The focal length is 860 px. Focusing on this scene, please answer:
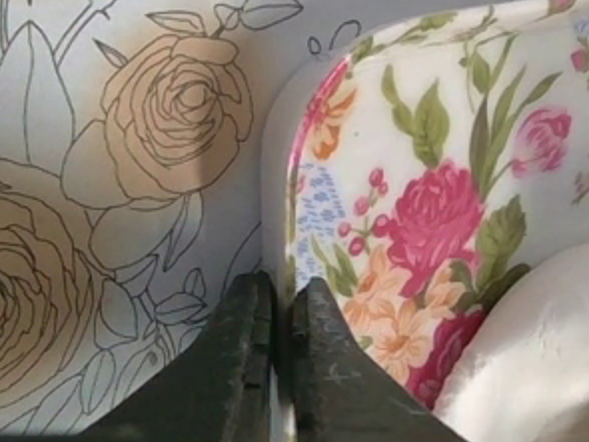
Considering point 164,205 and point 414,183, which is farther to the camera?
point 414,183

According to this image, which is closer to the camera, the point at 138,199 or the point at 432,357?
the point at 138,199

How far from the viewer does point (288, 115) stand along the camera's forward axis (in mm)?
138

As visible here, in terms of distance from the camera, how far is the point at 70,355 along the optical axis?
13.4 centimetres

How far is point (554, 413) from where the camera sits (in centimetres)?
20.1

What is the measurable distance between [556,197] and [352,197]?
0.063m

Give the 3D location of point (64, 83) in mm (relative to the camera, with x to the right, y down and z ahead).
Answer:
(-32, -19, 119)

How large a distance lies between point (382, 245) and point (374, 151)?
2.0cm

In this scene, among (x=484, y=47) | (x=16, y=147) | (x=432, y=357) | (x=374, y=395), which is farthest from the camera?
(x=432, y=357)

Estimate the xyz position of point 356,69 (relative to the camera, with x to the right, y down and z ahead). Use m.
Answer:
(0.011, -0.026, 0.145)

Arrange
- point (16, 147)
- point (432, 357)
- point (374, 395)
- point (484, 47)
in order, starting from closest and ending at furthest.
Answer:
point (374, 395) → point (16, 147) → point (484, 47) → point (432, 357)

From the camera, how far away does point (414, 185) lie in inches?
6.47

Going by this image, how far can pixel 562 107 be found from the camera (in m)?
0.185

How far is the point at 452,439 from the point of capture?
0.082 metres

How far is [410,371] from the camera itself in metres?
0.181

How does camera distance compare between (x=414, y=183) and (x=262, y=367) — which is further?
(x=414, y=183)

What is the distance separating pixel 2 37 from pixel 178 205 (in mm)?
39

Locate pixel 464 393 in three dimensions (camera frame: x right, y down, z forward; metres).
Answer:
(0.036, 0.037, 0.186)

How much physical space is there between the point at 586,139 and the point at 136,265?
4.40 inches

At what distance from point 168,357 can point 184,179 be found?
31mm

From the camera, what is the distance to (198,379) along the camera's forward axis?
0.316 ft

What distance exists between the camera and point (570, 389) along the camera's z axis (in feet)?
0.654

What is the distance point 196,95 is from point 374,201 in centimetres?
4.3
